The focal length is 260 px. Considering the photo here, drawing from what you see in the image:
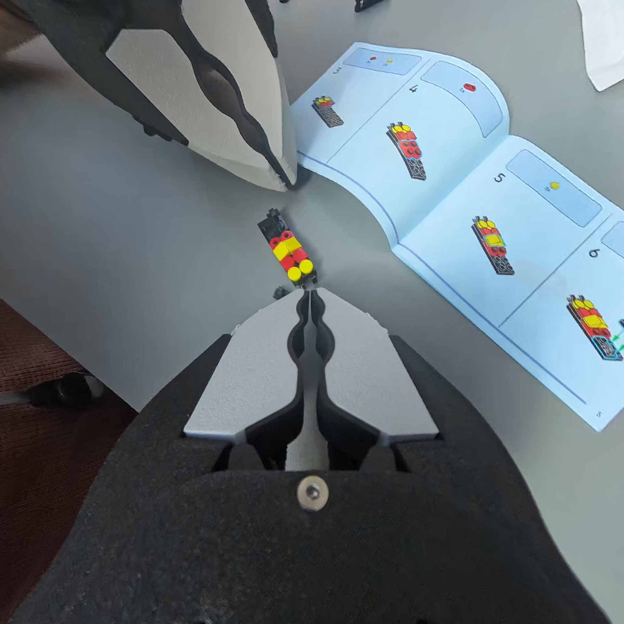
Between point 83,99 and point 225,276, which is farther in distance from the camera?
point 83,99

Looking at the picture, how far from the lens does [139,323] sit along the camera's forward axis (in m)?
0.170

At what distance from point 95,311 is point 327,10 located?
27.5 centimetres

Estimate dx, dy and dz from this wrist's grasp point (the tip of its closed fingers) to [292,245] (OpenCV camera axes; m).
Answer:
(-0.011, -0.030, 0.012)

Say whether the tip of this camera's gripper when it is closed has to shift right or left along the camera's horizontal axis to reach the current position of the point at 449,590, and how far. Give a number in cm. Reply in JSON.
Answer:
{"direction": "right", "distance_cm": 2.1}

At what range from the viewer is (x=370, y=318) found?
10.4 centimetres

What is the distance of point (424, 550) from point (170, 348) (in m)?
0.163

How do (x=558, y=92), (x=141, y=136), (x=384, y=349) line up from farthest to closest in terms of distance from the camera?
1. (x=141, y=136)
2. (x=558, y=92)
3. (x=384, y=349)

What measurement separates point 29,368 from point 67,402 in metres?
0.032

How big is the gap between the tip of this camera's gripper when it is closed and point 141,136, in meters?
0.183

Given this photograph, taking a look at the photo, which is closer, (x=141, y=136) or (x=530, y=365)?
(x=530, y=365)

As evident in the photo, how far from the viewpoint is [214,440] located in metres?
0.062

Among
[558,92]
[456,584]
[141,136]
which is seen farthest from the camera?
[141,136]

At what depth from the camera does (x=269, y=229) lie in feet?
0.552

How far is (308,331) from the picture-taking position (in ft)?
0.512

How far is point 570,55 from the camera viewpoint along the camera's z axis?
0.546 feet

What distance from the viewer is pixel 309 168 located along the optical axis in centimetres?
15.8

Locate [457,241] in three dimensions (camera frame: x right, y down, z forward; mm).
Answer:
(85, -41, 153)

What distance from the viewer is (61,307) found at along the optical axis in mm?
179

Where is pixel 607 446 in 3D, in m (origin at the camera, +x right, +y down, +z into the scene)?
(0.144, 0.065, 0.127)

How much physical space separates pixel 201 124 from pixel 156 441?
0.466 ft

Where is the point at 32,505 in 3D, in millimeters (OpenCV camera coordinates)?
(-172, 119, 162)

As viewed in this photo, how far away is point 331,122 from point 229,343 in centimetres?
15.6

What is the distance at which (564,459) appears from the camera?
0.422ft

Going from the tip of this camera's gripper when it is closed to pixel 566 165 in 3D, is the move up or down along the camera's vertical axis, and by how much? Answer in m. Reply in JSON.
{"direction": "up", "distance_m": 0.076}

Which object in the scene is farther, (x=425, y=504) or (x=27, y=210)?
(x=27, y=210)

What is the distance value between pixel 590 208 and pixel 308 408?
19.5 cm
